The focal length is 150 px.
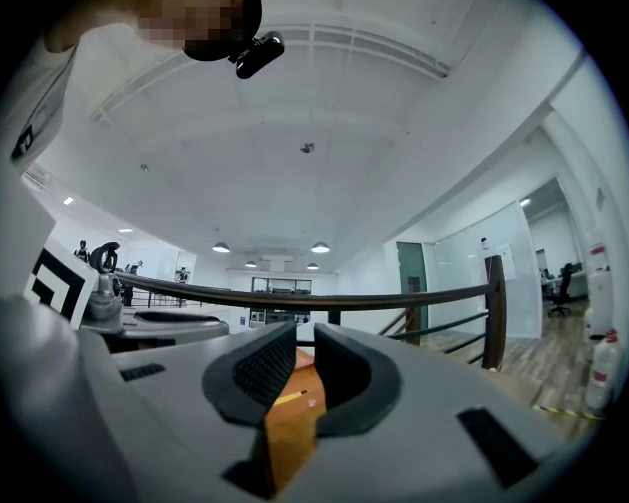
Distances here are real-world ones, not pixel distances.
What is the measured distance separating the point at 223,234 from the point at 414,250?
5.686 metres

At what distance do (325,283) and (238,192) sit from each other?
4.774 meters

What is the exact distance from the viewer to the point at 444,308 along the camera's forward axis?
8.606 feet

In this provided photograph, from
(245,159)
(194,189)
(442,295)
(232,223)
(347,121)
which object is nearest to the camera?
(442,295)

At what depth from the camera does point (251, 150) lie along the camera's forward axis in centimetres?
214.6

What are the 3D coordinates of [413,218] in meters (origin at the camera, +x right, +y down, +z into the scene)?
(1.398, -0.464, 1.894)

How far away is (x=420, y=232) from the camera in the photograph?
132.88 inches

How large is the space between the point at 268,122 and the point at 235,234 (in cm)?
379.3

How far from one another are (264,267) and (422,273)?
5.487 meters

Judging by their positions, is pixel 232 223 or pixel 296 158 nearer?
pixel 296 158

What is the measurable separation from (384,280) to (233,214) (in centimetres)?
418.8

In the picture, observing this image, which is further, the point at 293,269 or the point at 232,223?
the point at 293,269

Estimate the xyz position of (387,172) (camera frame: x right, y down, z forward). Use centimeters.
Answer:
(131.6, -141.8, 238.7)

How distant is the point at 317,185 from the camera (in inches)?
117.59

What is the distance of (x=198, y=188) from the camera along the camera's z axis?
2.756 meters

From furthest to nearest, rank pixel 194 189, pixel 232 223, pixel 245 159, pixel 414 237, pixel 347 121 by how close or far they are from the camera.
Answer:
pixel 232 223, pixel 414 237, pixel 194 189, pixel 245 159, pixel 347 121

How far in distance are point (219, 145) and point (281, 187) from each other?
144.2 centimetres

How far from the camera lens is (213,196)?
10.035ft

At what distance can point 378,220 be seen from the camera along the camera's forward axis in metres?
2.809

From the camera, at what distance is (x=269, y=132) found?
1.872 meters

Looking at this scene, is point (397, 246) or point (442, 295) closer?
point (442, 295)

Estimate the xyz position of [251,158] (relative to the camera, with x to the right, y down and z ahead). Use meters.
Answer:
(-1.105, -1.645, 2.297)

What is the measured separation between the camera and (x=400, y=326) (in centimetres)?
193.3
